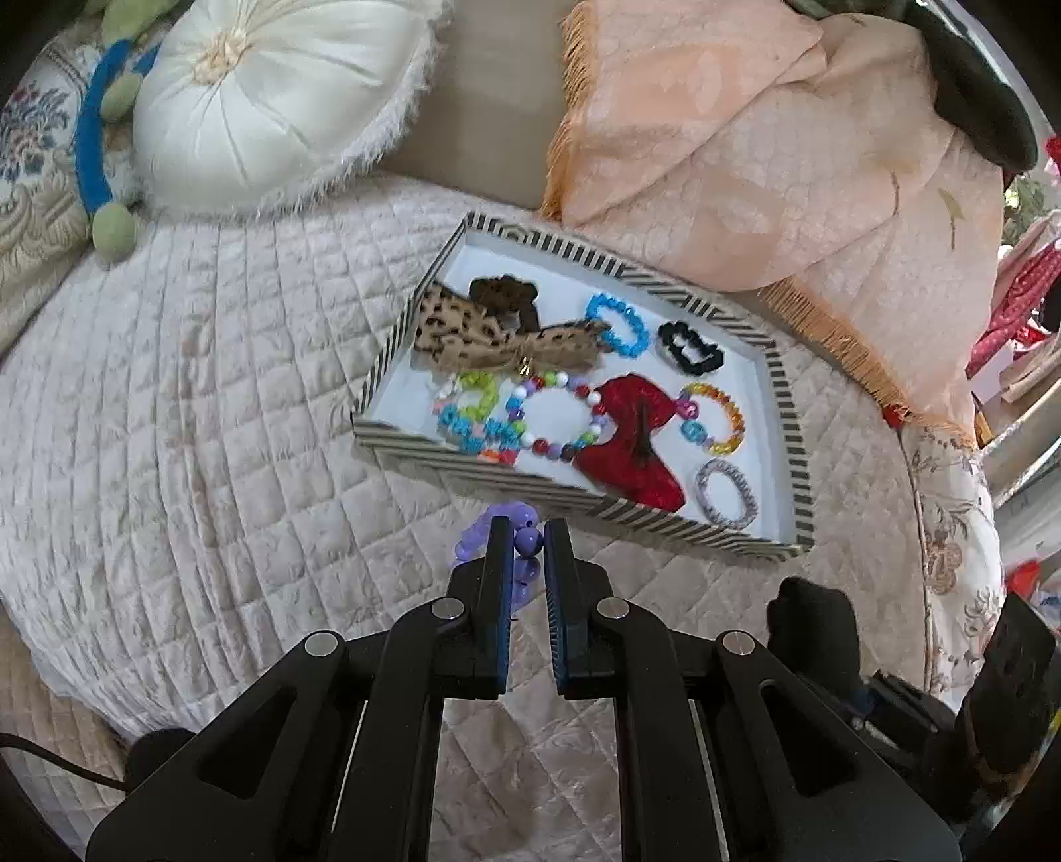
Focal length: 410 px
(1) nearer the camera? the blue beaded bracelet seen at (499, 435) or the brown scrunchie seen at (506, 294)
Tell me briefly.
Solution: The blue beaded bracelet.
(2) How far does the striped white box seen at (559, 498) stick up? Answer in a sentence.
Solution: Its top is 0.036 meters up.
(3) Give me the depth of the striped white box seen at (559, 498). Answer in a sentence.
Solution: It's about 0.232 meters away.
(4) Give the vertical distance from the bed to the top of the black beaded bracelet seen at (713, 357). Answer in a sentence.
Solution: It reaches 0.017 meters.
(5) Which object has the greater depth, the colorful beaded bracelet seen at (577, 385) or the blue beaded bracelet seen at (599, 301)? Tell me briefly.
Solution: Probably the blue beaded bracelet.
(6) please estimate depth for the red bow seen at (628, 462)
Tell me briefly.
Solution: Close to 0.256 meters.
